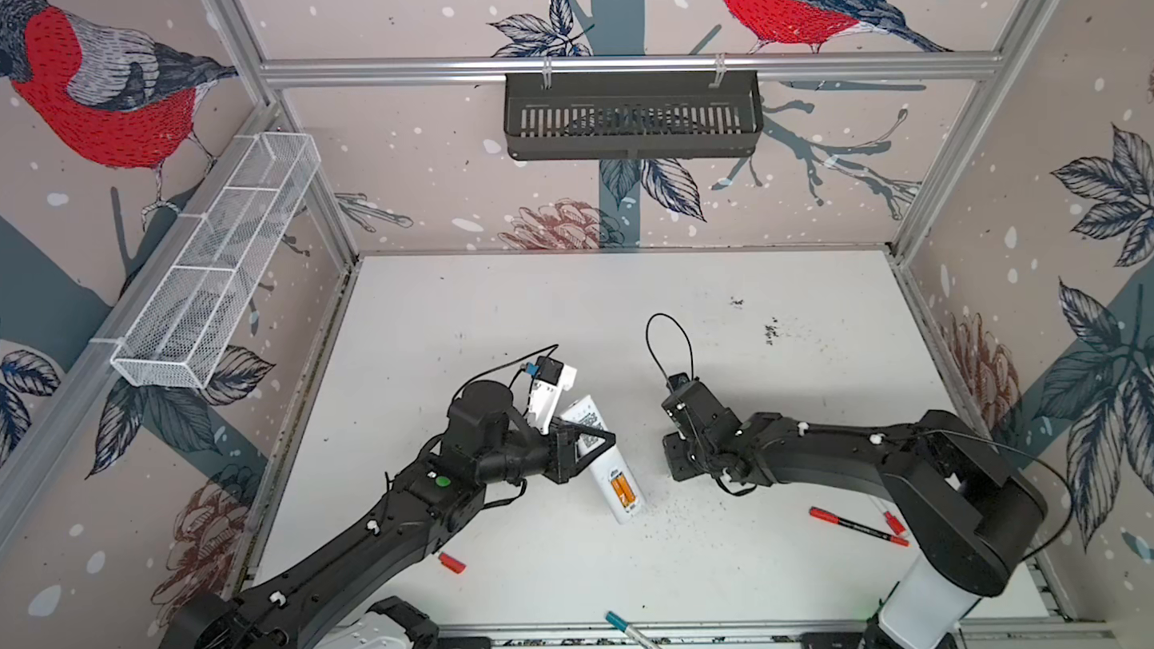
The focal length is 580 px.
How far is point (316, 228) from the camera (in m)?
1.203
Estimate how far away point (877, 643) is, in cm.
66.0
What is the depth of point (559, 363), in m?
0.732
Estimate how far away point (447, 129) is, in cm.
109.2
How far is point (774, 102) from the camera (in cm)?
104.5
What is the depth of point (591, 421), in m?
0.754
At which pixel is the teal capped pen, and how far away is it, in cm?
(621, 624), 77.8 cm
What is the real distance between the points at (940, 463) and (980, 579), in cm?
10.0
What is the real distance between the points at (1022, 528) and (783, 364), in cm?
60.1
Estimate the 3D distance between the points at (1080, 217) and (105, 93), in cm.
126.1
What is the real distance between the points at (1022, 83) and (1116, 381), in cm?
50.7
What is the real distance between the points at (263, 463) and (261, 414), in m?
0.084
